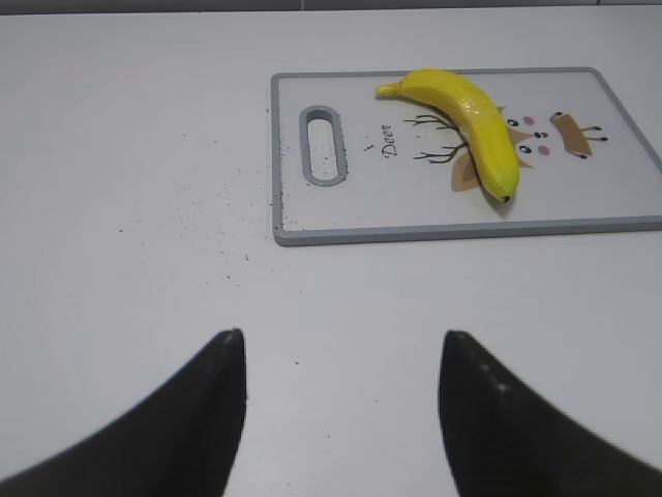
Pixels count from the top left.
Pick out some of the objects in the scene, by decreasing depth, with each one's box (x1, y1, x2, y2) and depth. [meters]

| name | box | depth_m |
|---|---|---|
| gray cutting board | [272, 68, 662, 245] | 0.466 |
| yellow banana | [377, 69, 519, 202] | 0.456 |

